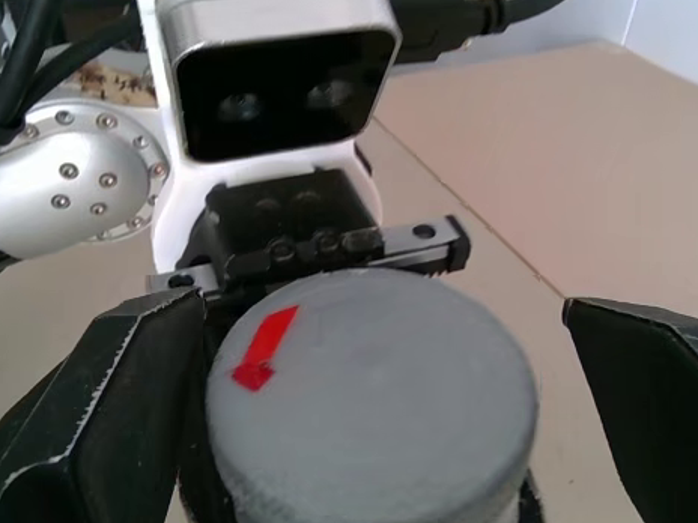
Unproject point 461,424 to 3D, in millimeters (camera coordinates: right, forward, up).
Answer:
(15, 82, -22)

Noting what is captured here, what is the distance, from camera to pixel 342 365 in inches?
3.50

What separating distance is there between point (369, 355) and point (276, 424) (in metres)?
0.018

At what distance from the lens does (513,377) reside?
0.089 metres

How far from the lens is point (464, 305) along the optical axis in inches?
3.92

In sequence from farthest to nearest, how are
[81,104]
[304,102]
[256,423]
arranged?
[81,104]
[304,102]
[256,423]

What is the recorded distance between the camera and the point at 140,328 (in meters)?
0.074

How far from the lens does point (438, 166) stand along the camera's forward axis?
0.548 metres

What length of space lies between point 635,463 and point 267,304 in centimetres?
6.1

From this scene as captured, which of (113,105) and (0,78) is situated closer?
(0,78)

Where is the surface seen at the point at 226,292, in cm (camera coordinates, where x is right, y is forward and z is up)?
(-2.6, 12.4, -0.6)

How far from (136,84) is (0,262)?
8.1 centimetres

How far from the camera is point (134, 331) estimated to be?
0.073m

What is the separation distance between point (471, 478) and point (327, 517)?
0.019 meters

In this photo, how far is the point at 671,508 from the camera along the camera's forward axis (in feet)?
0.247

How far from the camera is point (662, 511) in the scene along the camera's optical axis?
7.7cm

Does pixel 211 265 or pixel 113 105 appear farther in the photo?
pixel 113 105

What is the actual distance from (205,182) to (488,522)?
9.5 cm

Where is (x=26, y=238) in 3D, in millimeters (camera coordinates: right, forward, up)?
(-111, 201, 8)

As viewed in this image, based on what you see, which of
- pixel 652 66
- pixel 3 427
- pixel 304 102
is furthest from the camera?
pixel 652 66

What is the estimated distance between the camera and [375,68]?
0.113 meters

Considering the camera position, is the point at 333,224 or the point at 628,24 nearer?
the point at 333,224

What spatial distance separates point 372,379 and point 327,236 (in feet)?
0.169
